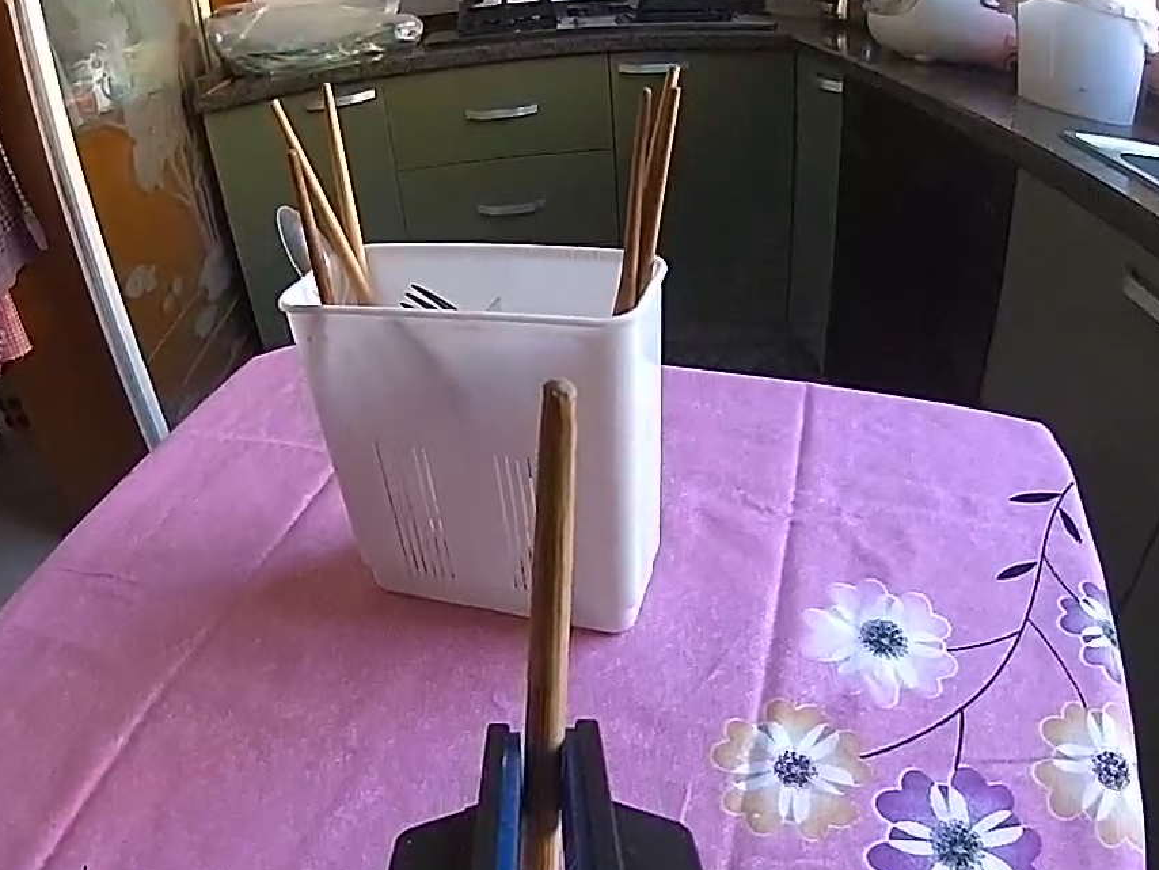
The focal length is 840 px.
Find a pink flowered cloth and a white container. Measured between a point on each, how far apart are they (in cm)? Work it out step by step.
Pink flowered cloth: at (870, 667), depth ≈ 34.0 cm
White container: at (425, 396), depth ≈ 30.8 cm
Gap in the image plane ≈ 21.6 cm
Depth gap = 34.0 − 30.8 = 3.2 cm
Total distance = √(gap in the image plane² + depth gap²) = √(21.6² + 3.2²) = 21.8 cm
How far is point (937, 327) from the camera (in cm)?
112.6
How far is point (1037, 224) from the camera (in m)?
0.78
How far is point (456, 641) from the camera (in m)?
0.38
